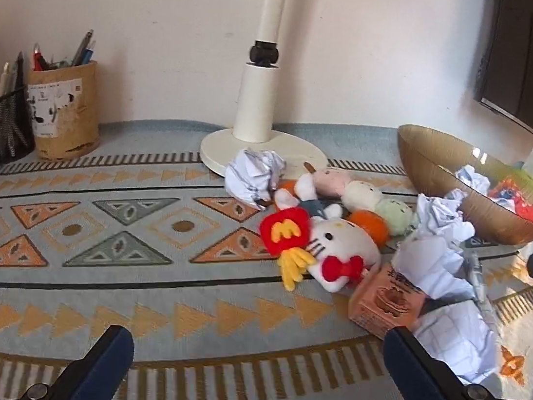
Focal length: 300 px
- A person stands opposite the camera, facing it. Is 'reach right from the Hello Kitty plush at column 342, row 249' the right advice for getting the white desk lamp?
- Yes
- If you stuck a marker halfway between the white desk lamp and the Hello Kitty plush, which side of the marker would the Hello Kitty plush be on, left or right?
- Right
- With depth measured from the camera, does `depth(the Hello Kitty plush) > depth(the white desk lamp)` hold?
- No
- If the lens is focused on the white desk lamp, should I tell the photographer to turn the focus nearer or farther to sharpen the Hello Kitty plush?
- Nearer
